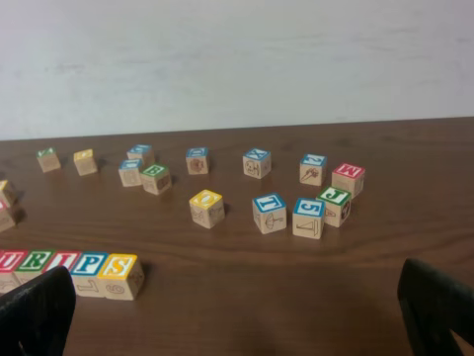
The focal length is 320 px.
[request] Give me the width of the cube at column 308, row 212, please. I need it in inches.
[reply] About 1.2in across.
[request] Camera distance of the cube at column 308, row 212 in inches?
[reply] I'd estimate 13.3in.
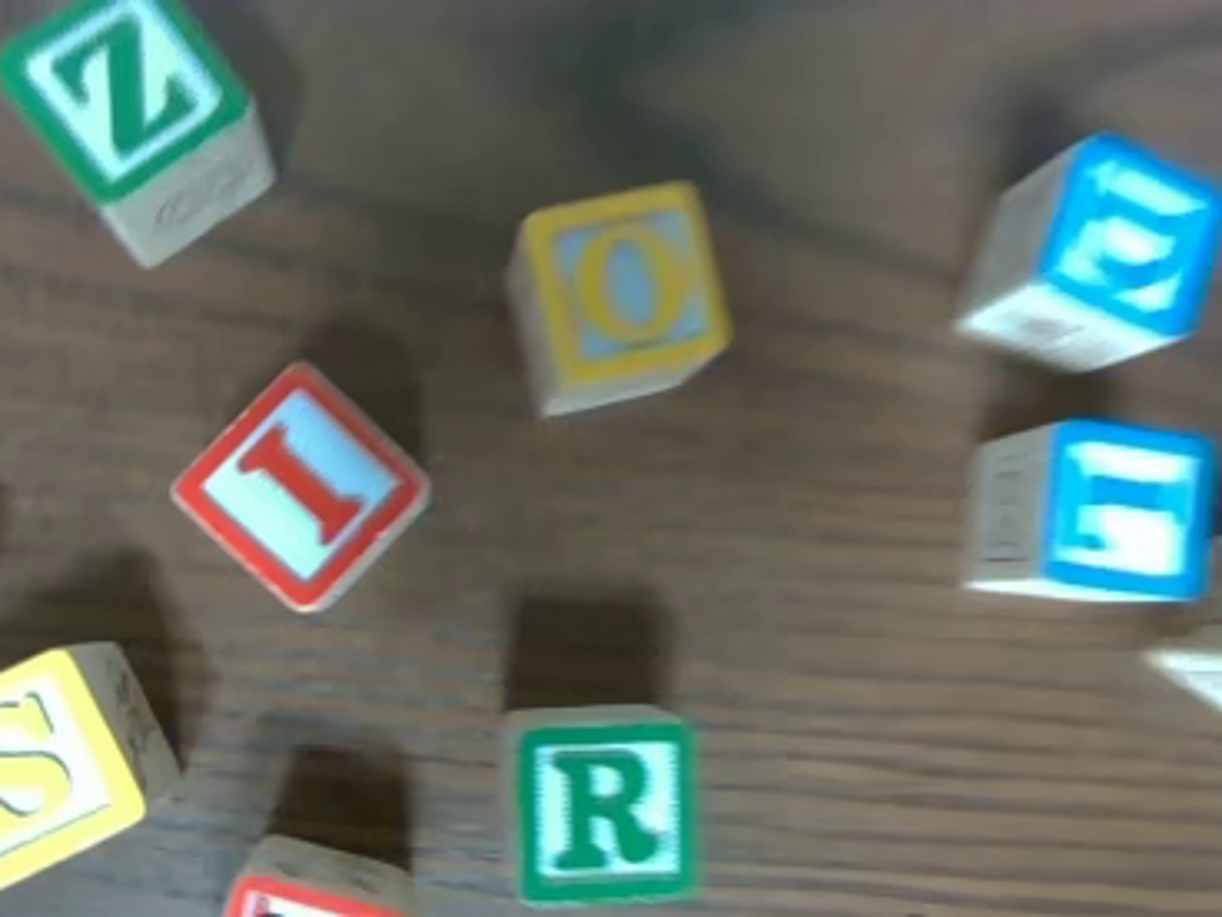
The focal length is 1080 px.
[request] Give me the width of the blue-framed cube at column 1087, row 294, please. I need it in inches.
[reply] About 1.6in across.
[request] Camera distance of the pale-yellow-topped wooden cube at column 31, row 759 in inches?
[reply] I'd estimate 6.5in.
